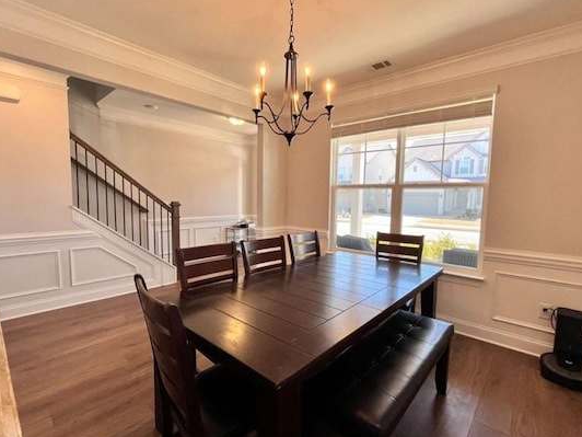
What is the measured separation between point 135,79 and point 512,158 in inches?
132

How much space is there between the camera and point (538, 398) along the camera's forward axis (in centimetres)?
192

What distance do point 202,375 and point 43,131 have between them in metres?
3.23

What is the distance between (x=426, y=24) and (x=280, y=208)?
262cm

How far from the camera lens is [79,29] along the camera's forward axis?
229 cm

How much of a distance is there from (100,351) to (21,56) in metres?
2.31

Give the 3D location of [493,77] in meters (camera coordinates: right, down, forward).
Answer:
(1.77, -1.23, 2.57)

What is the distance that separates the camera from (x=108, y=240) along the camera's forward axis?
3.60 metres

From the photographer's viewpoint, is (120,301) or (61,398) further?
(120,301)

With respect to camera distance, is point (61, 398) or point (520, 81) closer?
point (61, 398)

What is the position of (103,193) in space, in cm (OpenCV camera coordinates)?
(-274, -37, 429)

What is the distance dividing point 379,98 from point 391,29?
3.27 ft

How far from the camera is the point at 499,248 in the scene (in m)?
2.59

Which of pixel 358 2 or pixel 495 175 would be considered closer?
pixel 358 2

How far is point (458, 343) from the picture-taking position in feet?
8.63

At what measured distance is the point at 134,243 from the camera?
3.84 metres

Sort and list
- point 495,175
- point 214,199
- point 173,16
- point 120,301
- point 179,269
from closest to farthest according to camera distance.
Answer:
point 179,269, point 173,16, point 495,175, point 120,301, point 214,199

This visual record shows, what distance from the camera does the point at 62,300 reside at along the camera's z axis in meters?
3.28

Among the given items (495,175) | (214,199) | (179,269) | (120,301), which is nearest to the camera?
(179,269)

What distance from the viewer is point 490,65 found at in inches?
101

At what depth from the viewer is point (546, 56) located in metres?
2.32

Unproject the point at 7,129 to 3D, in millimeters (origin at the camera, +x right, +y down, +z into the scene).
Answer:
(-2820, -879, 2926)

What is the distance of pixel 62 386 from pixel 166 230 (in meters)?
3.29
